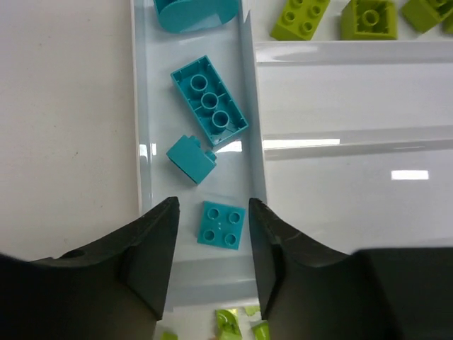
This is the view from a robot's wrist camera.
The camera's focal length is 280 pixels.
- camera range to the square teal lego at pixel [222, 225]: 20 cm.
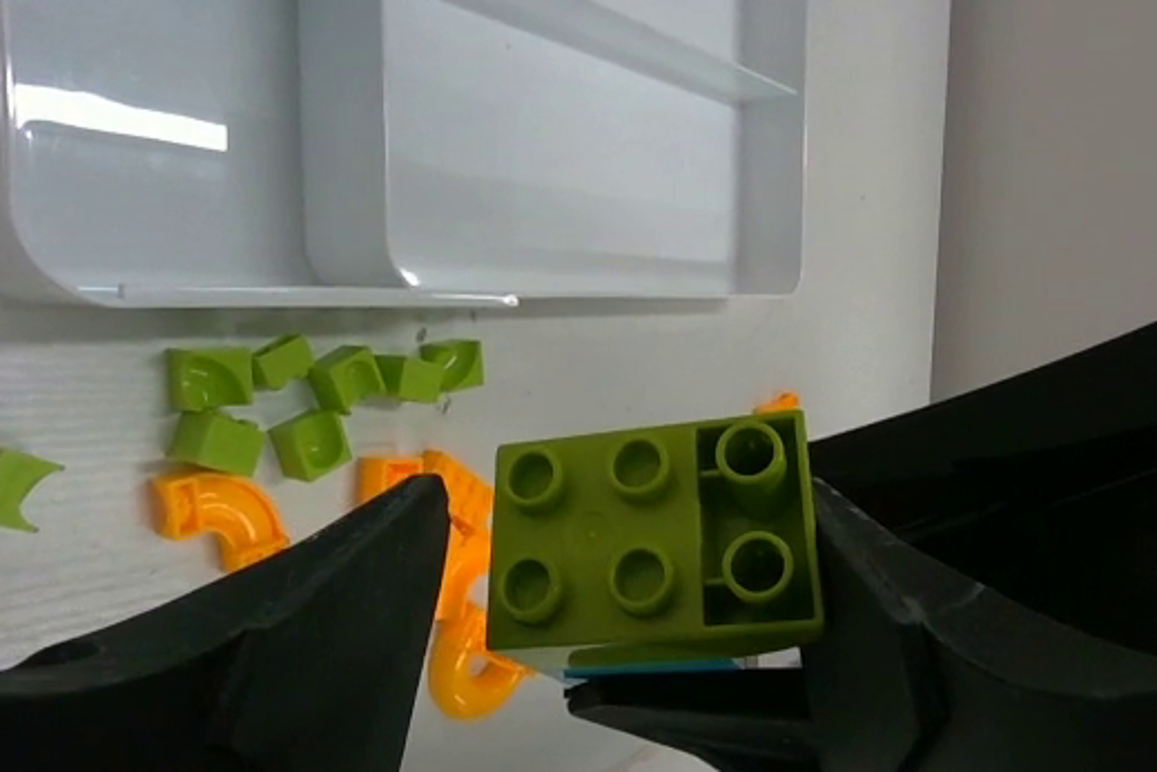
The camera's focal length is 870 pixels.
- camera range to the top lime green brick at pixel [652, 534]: 12 cm.
